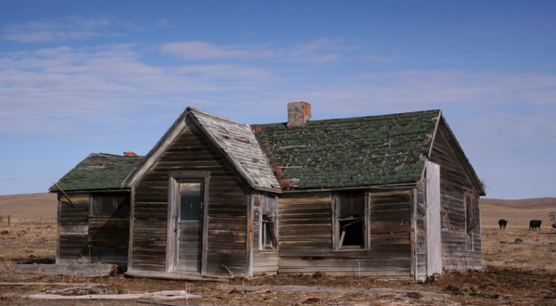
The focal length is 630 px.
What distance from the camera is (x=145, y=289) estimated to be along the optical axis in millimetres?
15008

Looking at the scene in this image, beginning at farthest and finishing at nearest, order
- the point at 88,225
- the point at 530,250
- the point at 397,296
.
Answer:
the point at 530,250
the point at 88,225
the point at 397,296

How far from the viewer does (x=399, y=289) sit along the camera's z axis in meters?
14.2

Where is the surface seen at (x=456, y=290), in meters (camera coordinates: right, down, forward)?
(4.19, 3.23, 14.71)

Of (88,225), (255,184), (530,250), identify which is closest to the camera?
(255,184)

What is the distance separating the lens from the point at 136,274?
17.3m

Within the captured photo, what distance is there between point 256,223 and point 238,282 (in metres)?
1.77

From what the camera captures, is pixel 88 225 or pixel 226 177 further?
pixel 88 225

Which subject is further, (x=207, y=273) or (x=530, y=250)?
(x=530, y=250)

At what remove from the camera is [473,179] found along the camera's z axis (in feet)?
72.2

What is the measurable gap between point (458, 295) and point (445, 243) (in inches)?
189

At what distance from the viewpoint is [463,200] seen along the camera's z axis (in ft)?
68.6

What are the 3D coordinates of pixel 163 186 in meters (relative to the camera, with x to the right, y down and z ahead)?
(-3.20, 0.95, 17.53)

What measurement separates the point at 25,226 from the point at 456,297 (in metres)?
43.6

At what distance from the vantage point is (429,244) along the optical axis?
17.1m

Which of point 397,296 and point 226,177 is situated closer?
point 397,296

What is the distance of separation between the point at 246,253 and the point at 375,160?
445cm

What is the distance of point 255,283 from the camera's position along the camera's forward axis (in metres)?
15.8

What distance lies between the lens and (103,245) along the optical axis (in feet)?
66.7

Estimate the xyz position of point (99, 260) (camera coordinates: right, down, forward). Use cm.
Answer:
(-579, 347, 2033)

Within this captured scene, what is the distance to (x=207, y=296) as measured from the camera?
44.6 ft

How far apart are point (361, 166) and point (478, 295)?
501 centimetres

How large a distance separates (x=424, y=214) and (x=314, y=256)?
3.26 metres
